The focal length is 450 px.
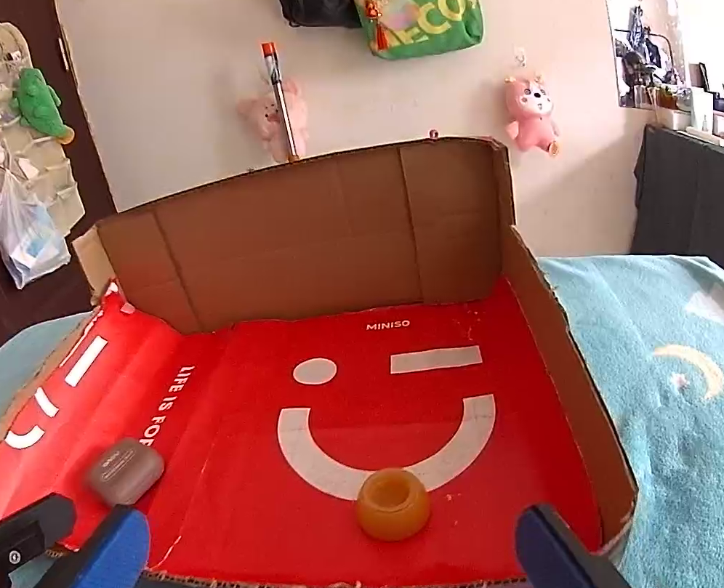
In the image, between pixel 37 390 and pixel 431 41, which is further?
pixel 431 41

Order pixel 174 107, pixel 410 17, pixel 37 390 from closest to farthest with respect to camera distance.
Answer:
pixel 37 390 → pixel 410 17 → pixel 174 107

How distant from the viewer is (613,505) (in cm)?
13.2

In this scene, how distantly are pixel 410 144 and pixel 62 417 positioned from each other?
333mm

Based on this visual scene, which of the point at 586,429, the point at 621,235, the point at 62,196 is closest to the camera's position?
the point at 586,429

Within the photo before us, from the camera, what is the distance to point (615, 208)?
134.8 centimetres

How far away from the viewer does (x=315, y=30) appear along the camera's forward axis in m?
1.155

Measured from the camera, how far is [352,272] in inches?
14.48

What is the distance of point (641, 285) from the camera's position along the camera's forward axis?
1.206 ft

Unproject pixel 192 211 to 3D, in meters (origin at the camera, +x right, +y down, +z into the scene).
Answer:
(-0.139, -0.074, 0.351)

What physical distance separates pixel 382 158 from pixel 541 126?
1.077 meters

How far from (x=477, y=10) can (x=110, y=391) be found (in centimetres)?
123.1

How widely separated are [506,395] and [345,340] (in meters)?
0.140

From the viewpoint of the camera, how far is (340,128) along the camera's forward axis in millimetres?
1298

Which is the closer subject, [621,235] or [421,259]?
[421,259]

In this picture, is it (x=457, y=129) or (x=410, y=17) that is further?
(x=457, y=129)

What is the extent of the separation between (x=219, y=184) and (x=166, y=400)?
17.7cm

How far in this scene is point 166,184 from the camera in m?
1.398

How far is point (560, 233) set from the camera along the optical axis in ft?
4.621

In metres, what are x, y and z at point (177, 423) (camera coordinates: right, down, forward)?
(-0.133, 0.090, 0.290)

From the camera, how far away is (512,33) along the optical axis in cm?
112.7

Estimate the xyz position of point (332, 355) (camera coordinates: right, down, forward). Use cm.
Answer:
(-2.2, 4.7, 33.6)

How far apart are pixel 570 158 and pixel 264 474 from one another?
4.596ft
